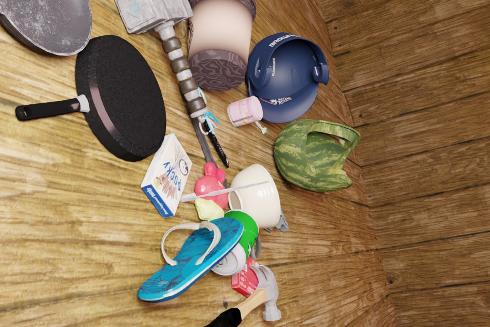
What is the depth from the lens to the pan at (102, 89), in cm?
76.9
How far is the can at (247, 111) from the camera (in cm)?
126.7
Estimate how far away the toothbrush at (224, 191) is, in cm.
90.1
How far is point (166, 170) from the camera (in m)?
0.876
